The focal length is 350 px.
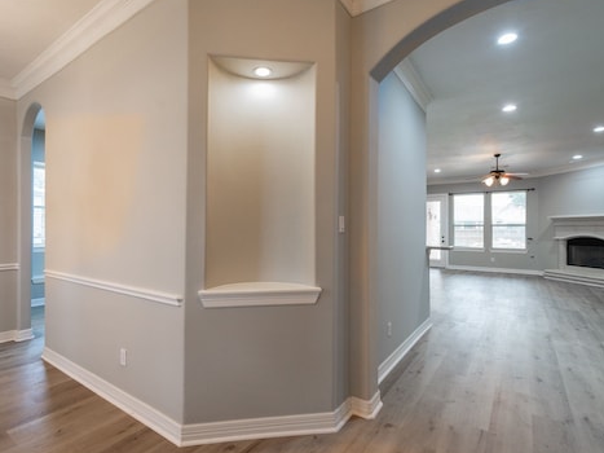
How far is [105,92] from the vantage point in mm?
2555

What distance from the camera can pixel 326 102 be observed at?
2.18m

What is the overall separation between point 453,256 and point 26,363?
35.4 feet

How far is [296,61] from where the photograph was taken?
7.01 feet

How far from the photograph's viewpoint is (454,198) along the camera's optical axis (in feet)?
36.1

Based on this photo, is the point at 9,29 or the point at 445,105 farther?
the point at 445,105

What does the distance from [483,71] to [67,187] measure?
4045 mm

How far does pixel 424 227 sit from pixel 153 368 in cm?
343

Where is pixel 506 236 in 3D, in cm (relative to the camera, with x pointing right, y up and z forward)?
(577, -27, 1032)

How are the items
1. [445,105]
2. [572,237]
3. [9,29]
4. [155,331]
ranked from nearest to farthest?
[155,331]
[9,29]
[445,105]
[572,237]

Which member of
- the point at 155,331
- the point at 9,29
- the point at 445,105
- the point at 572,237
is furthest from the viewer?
the point at 572,237

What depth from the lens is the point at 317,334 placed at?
7.15 ft

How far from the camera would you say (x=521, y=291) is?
7.38m

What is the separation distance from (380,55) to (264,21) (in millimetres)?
767

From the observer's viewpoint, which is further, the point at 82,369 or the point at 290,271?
the point at 82,369

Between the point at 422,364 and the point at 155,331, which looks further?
the point at 422,364

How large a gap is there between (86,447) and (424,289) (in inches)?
146

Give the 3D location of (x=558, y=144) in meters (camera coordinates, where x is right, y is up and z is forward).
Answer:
(4.69, 1.52, 6.73)

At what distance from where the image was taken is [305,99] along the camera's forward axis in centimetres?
224

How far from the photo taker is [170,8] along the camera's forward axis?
2.08 metres

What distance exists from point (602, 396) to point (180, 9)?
4.06 meters

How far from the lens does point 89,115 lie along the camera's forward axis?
8.79 feet

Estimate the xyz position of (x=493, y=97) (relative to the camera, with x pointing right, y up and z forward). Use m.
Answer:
(2.23, 1.52, 4.24)
